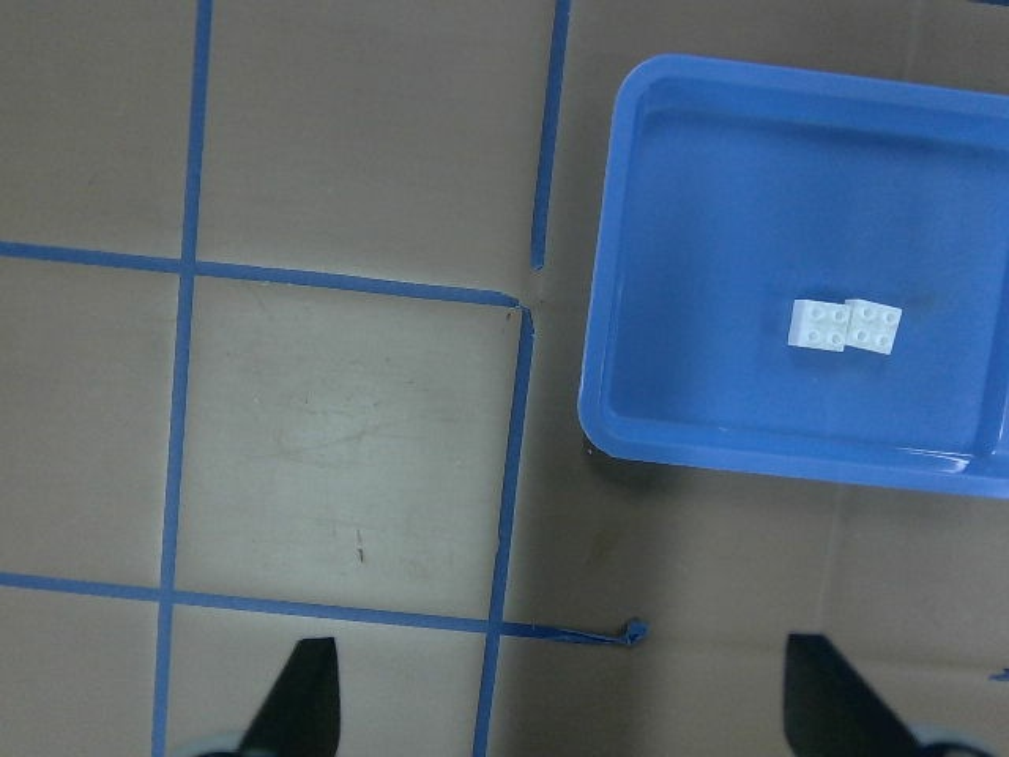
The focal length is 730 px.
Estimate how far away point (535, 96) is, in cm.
49.9
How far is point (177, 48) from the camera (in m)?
0.49
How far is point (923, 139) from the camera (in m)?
0.50
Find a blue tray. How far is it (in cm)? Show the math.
Position in the image: (768, 188)
Opposite edges: (790, 476), (833, 74)
Apparent size = √((833 − 790)² + (476 − 74)²) = 404 px
Physical size ≈ 26.5 cm
Distance = focal length × physical size ÷ apparent size = 730 × 26.5 ÷ 404 = 47.9 cm
